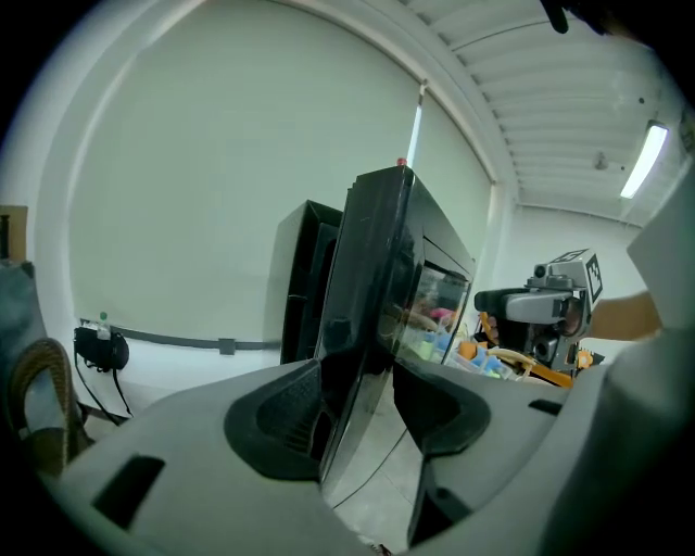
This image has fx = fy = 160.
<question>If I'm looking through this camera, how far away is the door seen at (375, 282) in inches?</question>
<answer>3.0</answer>
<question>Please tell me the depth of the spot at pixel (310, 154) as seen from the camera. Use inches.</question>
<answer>25.4</answer>
